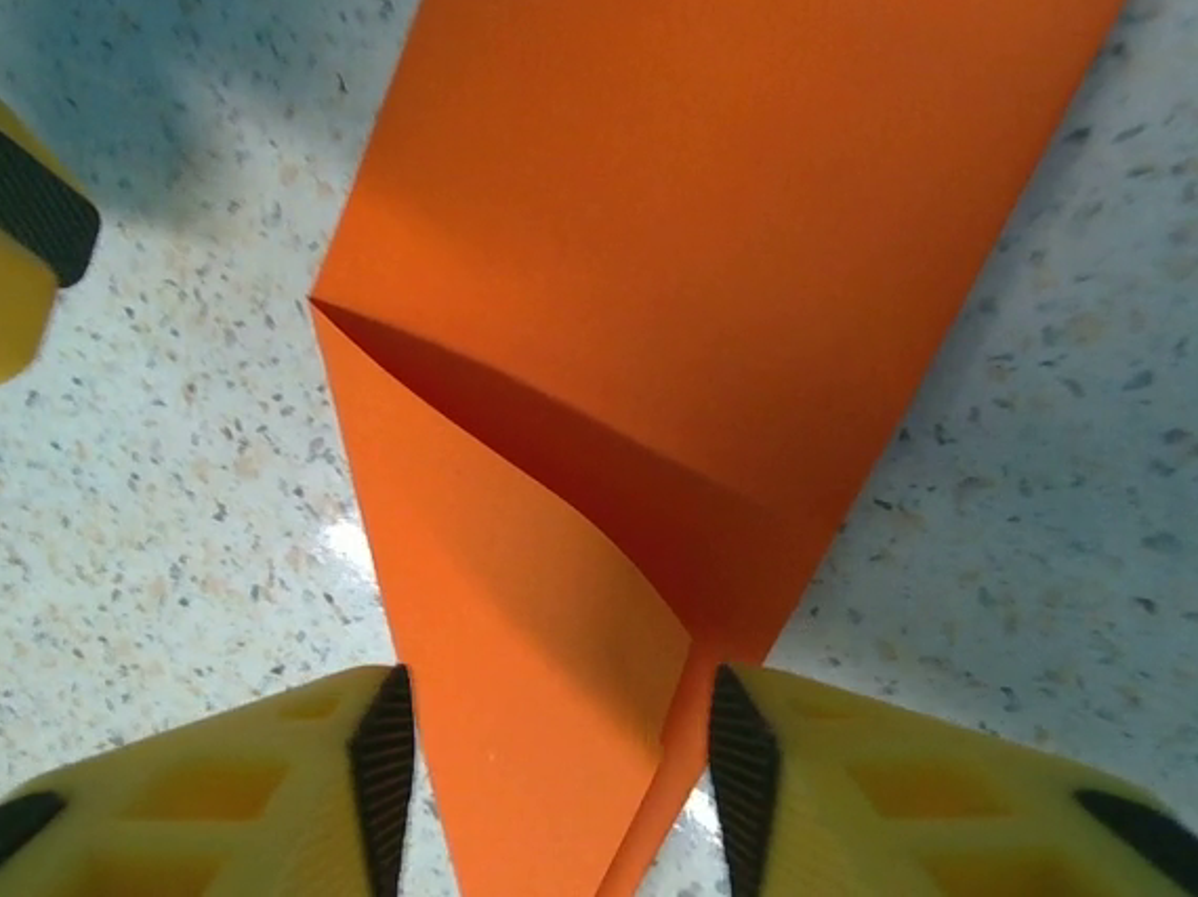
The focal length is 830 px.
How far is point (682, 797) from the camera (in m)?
0.125
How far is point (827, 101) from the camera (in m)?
0.115
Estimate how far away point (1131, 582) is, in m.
0.104
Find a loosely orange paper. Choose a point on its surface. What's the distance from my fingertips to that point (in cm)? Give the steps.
Where the fingertips would meet: pixel (561, 706), depth ≈ 9.3 cm
Loosely orange paper: pixel (707, 141), depth ≈ 12.2 cm
Forward = object depth - fingertip depth = 12.2 - 9.3 = 2.9 cm
Right of the fingertips ≈ 2.2 cm
Down from the fingertips ≈ -7.3 cm
Distance = √(forward² + right² + down²) = √(2.9² + 2.2² + (-7.3)²) = 8.2 cm
